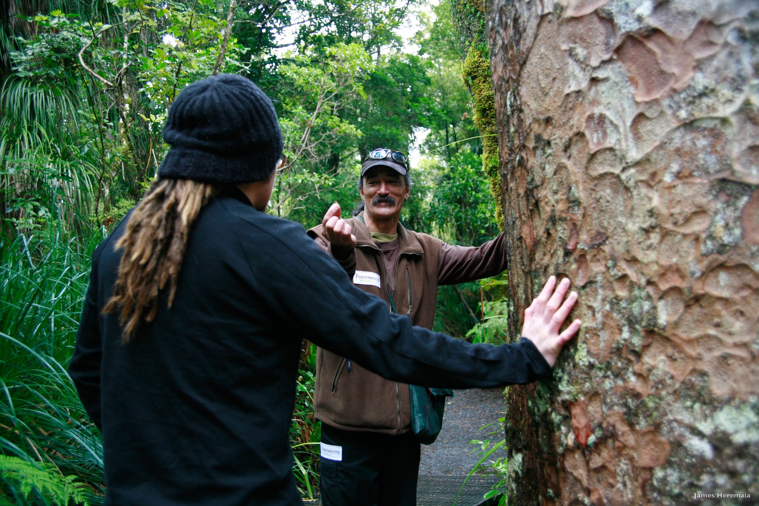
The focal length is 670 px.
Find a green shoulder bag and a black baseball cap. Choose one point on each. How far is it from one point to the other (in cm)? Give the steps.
Green shoulder bag: at (427, 411), depth ≈ 210.0 cm
Black baseball cap: at (386, 161), depth ≈ 246.5 cm
Difference in the image plane ≈ 84.1 cm
Depth difference = 246.5 - 210.0 = 36.5 cm
Straight-line distance = √(difference in the image plane² + depth difference²) = √(84.1² + 36.5²) = 91.7 cm
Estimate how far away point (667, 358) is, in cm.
126.1
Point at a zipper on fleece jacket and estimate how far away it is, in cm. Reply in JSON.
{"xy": [391, 310], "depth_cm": 218.6}
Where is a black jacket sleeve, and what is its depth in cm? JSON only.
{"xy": [368, 318], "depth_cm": 134.6}
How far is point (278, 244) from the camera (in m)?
1.31
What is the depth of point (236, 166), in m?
1.34
